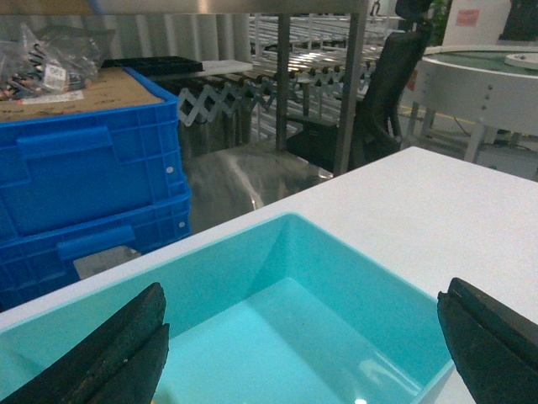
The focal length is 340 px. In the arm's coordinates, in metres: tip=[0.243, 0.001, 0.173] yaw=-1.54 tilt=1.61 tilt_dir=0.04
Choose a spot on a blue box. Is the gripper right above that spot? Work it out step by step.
Blue box: pixel (281, 315)
Where the gripper would land: below the image
Gap right in the image: about -0.002 m
Gap up in the image: about 0.223 m
Image right, in the arm's axes = (cos(yaw), sin(yaw)) = (cos(-1.54), sin(-1.54)) = (0.031, -1.000)
Image up, in the arm's axes = (-sin(yaw), cos(yaw)) = (1.000, 0.031)
Move = gap right * image right + gap up * image up = -0.002 * (0.031, -1.000) + 0.223 * (1.000, 0.031) = (0.223, 0.009) m
Target = tip + move = (0.243, 0.001) + (0.223, 0.009) = (0.466, 0.010) m
Distance to move = sqrt(0.223^2 + 0.009^2) = 0.223 m
Lined up (within 0.02 m)? 0.223 >= 0.02, so no
